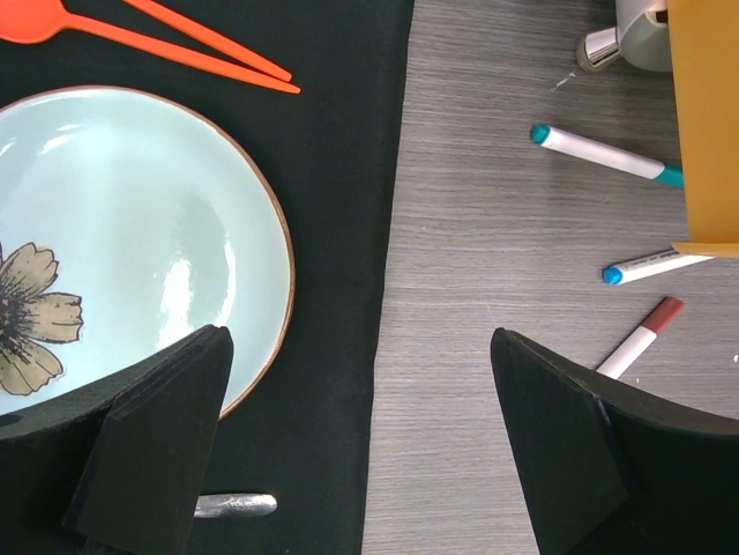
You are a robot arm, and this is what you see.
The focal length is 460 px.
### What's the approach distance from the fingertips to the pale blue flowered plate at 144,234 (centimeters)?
Approx. 10.6 centimeters.

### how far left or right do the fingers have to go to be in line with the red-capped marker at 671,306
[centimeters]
Right by 21.5 centimeters.

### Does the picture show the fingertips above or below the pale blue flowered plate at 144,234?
Below.

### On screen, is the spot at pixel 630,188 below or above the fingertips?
Above.

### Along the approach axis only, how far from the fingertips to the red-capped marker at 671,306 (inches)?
Approx. 4.1 inches.

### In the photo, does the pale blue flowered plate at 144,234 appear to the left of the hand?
Yes.

